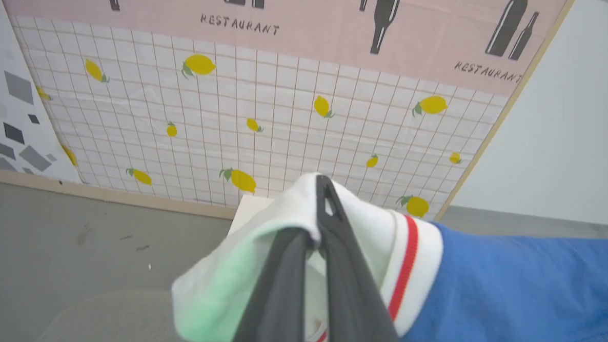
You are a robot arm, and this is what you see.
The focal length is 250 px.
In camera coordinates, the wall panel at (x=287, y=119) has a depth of 678 millimeters.
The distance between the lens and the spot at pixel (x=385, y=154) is 733 millimeters.
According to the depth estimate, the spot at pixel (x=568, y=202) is 1072 millimeters from the camera.
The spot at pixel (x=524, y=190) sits 1038 millimeters from the camera.
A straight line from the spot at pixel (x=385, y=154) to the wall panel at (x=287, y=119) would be 306 millimeters long.
